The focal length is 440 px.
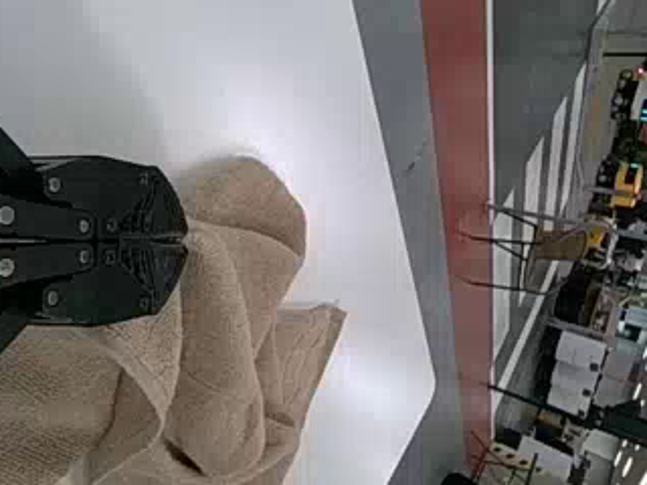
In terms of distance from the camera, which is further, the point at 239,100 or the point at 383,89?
the point at 383,89

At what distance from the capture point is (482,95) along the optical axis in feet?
9.465

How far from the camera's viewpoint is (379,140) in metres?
0.489

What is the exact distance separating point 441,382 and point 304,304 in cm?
359.9

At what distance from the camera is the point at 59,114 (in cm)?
23.3

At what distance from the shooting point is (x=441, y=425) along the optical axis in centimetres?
403.1

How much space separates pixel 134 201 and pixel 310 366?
1.078ft

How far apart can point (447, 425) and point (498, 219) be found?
80.27 inches

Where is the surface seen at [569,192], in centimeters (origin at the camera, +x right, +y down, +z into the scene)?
(361.2, -72.8, 631.0)

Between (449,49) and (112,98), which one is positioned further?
(449,49)

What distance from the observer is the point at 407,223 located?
2.437m

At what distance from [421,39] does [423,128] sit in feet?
1.452

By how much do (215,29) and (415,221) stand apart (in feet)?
7.541

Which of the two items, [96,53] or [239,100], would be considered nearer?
[96,53]

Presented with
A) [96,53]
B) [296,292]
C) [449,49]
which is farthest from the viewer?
[449,49]

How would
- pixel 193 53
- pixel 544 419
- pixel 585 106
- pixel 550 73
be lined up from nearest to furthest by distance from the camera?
pixel 193 53 → pixel 550 73 → pixel 585 106 → pixel 544 419

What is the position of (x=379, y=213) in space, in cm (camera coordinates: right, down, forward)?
(6.7, -3.5, 52.6)

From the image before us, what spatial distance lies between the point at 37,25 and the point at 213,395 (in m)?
0.236

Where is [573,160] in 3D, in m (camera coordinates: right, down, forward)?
(3.527, -1.156, 6.054)

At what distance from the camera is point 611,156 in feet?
25.595

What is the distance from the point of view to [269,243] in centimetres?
31.2

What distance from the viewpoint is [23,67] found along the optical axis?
216mm

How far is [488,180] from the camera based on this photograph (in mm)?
3396
